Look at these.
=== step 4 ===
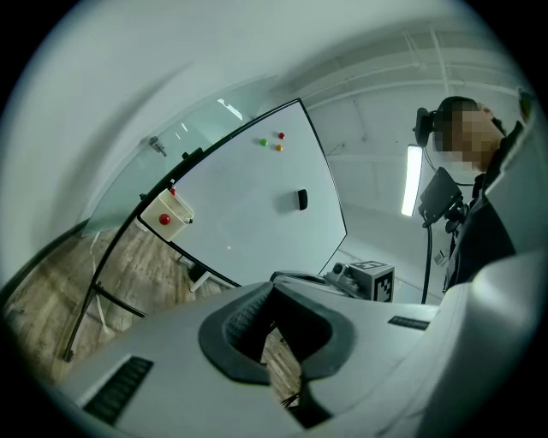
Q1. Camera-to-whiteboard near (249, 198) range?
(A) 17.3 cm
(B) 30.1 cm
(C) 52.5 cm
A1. (C)

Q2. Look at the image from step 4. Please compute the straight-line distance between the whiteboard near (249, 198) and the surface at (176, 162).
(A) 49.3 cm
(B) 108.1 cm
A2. (B)

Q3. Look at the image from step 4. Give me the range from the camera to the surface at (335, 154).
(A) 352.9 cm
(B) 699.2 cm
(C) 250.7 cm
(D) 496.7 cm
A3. (C)

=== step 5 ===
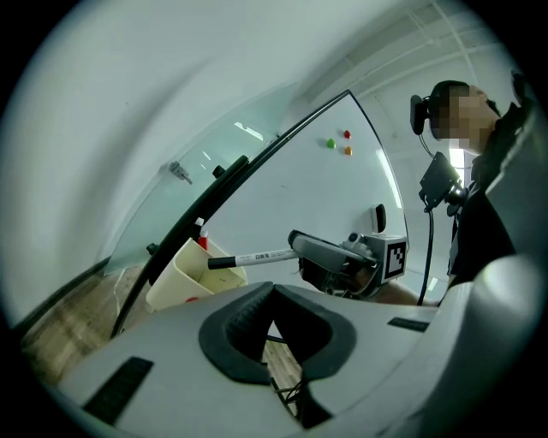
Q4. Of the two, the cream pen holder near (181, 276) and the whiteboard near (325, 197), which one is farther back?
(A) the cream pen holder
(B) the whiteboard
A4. (B)

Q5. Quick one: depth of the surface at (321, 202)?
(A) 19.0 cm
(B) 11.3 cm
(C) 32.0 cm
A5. (C)

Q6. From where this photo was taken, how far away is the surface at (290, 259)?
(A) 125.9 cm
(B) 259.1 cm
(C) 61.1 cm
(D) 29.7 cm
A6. (D)

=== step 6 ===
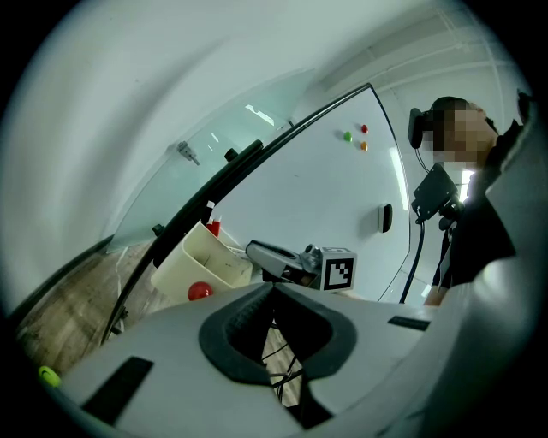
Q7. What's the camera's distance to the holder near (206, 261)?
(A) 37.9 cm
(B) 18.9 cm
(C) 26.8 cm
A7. (B)

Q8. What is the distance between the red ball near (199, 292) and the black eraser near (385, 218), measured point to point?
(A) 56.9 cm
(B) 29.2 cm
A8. (A)

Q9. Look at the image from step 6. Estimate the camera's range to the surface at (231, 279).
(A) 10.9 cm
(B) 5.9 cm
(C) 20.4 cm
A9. (C)

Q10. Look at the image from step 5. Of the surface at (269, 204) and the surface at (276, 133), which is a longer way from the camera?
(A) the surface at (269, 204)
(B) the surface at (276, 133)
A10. (B)

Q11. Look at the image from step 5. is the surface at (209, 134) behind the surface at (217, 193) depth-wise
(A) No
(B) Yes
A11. (B)

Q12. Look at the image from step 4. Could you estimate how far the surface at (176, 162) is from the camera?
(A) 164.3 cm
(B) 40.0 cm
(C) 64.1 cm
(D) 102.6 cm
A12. (D)

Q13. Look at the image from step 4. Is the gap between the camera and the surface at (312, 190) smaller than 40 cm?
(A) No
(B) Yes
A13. (A)

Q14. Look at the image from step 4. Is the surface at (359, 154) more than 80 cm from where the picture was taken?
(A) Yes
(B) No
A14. (A)

